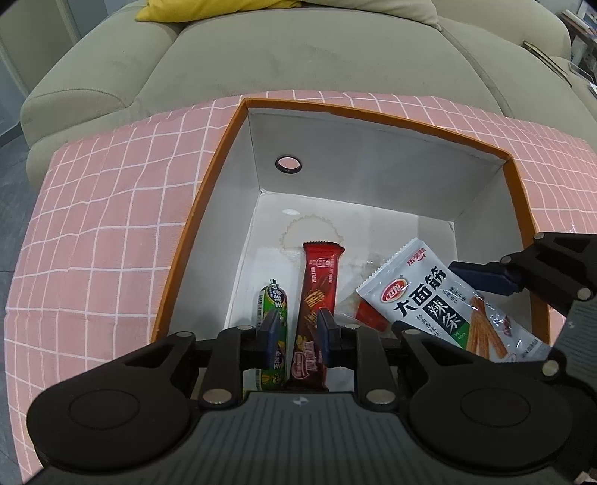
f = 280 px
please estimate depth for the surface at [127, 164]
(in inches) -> The surface at [127, 164] sits about 11.5 inches away.
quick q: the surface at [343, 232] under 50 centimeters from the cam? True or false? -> true
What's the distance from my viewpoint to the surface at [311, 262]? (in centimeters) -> Roughly 22.9 centimeters.
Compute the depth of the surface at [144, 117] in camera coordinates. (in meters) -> Around 0.361 meters.
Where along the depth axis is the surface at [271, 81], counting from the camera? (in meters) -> Estimated at 0.371 meters.
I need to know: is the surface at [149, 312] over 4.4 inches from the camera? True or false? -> true
